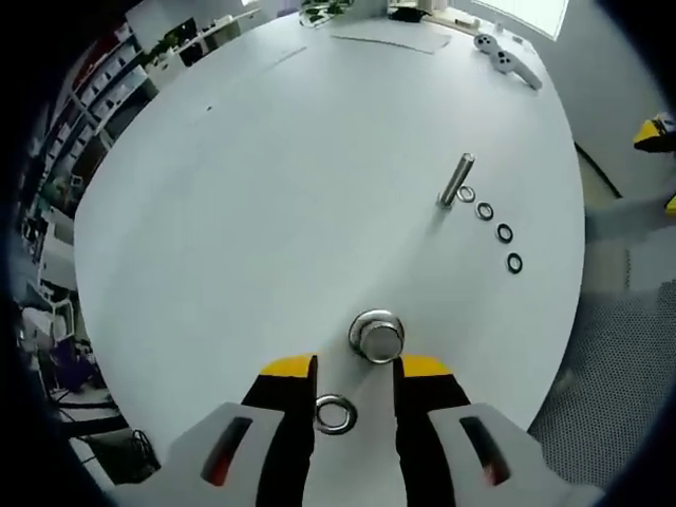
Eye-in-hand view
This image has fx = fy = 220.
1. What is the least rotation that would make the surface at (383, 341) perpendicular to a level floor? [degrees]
84
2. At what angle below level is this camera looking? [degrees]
71
